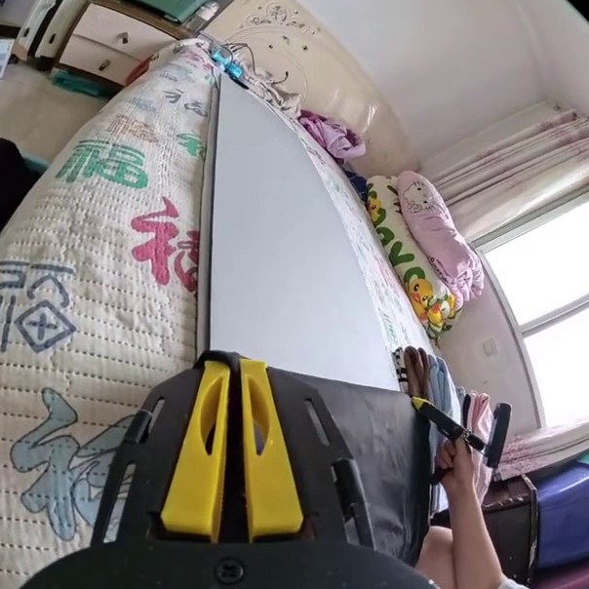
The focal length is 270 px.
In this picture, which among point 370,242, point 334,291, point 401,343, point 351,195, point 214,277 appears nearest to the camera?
point 214,277

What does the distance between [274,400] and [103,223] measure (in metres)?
0.22

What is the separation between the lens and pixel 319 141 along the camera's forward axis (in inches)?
72.82

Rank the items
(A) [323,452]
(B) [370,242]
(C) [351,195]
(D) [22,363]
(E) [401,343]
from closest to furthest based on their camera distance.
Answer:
(A) [323,452]
(D) [22,363]
(E) [401,343]
(B) [370,242]
(C) [351,195]

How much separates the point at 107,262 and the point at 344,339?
0.36 meters

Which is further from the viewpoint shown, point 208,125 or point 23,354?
point 208,125

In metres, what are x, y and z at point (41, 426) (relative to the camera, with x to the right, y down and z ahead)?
(-0.137, 0.066, 0.093)

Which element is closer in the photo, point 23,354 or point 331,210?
point 23,354

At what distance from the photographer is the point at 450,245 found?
1495 millimetres

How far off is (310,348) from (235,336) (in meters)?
0.13

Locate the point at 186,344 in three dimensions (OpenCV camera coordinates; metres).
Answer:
(-0.087, 0.039, 0.207)

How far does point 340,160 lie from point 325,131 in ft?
0.81

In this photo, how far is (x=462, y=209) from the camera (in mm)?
2111

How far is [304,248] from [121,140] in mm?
338

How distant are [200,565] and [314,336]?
33.1 centimetres

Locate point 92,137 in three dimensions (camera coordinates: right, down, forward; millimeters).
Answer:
(-246, -228, 271)

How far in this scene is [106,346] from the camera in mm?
151

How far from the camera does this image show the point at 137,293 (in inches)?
7.61

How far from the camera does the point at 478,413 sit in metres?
0.95

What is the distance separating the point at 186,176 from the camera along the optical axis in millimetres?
352

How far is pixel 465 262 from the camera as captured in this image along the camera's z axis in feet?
4.71

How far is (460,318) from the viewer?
1.94 m

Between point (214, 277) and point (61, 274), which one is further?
point (214, 277)
